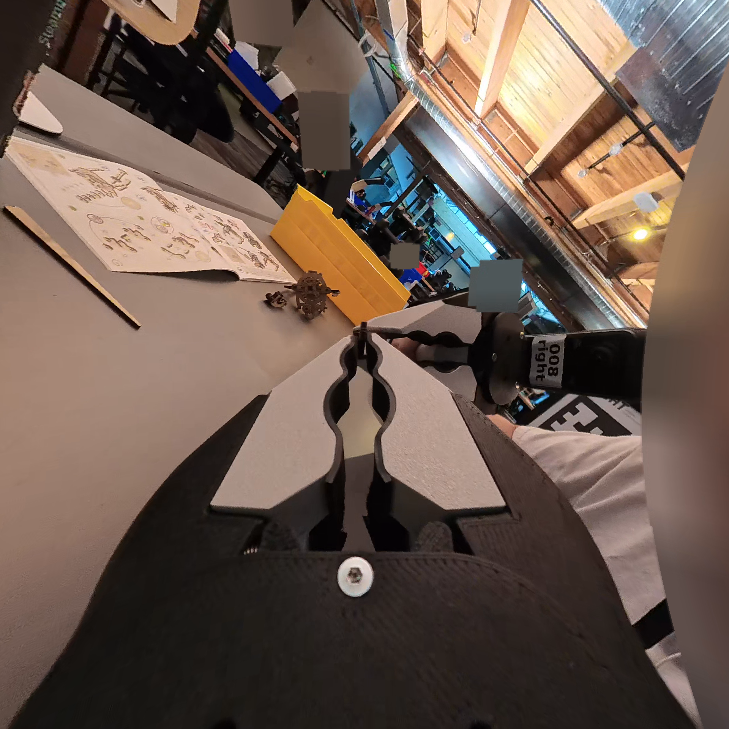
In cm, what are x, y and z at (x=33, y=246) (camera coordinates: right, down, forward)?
(-20.5, -7.3, 19.0)

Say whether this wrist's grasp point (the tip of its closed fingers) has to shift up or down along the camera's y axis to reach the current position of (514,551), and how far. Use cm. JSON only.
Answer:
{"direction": "down", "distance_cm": 4.9}

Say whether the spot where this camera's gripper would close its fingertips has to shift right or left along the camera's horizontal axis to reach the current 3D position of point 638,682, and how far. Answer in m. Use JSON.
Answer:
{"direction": "right", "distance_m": 0.039}

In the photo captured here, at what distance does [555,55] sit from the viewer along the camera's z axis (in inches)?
139.11

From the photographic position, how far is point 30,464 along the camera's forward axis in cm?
12.3

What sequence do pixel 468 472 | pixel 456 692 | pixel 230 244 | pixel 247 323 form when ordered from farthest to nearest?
pixel 230 244, pixel 247 323, pixel 468 472, pixel 456 692

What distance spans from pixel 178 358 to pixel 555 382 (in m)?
0.272

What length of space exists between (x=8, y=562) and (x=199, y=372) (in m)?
0.134

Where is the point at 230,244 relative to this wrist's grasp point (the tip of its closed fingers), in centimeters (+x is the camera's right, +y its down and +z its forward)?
(-17.6, -14.4, 25.0)

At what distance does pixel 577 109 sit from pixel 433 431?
4816 millimetres

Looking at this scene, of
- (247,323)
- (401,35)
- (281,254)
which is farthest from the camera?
(401,35)

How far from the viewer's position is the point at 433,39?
4677 mm

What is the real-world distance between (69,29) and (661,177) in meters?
5.115

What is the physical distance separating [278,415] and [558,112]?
5.935m

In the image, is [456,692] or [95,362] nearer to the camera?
[456,692]

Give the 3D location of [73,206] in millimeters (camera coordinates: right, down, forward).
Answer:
(-225, -122, 236)

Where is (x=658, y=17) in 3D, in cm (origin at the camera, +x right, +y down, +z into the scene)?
(159.9, -188.6, 166.1)

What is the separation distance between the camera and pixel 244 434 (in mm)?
82

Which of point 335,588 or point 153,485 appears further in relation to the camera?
point 153,485

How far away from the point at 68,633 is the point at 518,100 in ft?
21.454

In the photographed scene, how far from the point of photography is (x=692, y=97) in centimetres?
179.6

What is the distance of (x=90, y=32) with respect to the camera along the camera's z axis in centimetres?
161.9

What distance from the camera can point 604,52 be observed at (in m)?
3.013

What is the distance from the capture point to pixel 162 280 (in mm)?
259

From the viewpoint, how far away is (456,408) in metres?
0.090

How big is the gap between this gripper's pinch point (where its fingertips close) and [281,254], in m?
0.465

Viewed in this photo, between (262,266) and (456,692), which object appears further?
(262,266)
